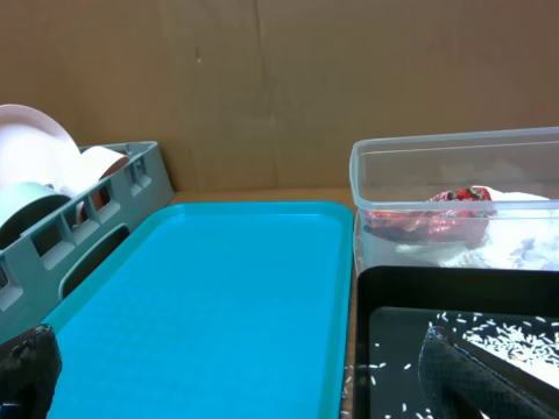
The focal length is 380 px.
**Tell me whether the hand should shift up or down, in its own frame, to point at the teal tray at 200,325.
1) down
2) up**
1)

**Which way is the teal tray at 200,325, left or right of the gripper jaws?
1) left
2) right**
1)

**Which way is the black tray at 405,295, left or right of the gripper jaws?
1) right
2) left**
1)

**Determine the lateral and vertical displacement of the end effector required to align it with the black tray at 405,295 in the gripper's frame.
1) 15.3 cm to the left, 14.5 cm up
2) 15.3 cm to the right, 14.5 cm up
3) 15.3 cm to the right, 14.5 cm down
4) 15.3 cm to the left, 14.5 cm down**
3)

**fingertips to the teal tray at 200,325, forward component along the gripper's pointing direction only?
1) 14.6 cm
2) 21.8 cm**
2)

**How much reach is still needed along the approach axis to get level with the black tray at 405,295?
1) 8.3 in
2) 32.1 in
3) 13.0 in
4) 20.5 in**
1)

